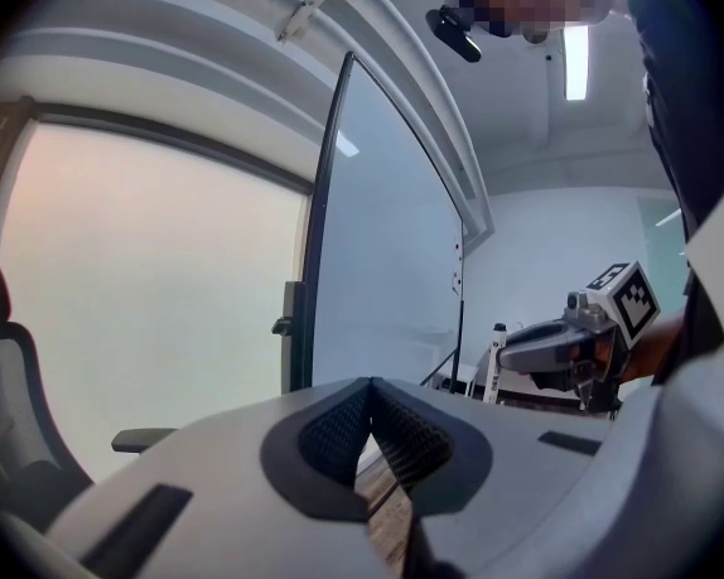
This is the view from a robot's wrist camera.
| point (461, 124) camera range | 0.668 meters |
| distance camera to point (207, 218) | 0.665 meters |
| closer one (point (425, 297), point (332, 315)) | point (332, 315) |
| camera depth of point (347, 239) | 0.309 meters |
| sensor-to-point (203, 270) distance | 0.671 meters |
| measured distance point (425, 297) to point (461, 124) | 0.856 meters |
